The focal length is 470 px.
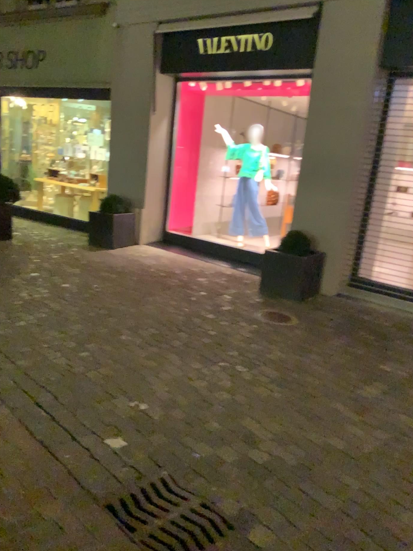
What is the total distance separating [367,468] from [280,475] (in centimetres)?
46

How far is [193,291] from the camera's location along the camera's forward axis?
498 centimetres

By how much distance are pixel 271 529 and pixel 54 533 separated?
2.77 ft

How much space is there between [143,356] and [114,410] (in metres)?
0.73

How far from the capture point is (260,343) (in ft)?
12.5

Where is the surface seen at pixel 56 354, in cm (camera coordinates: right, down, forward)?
(-104, 55, 327)

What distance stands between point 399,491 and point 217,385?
120 cm

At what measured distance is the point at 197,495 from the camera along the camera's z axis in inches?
82.0

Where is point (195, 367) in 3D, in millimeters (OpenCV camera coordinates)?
(-77, 635, 3254)

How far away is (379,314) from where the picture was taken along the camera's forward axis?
4908 millimetres

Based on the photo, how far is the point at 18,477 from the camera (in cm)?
204

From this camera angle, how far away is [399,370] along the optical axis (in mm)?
3546

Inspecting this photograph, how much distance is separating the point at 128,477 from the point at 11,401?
2.94 ft

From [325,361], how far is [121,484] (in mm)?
1971

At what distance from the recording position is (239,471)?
2263 millimetres

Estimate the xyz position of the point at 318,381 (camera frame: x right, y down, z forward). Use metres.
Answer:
(0.76, 0.72, 3.23)

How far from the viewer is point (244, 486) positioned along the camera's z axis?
2.16 m

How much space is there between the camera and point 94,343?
3.51 metres
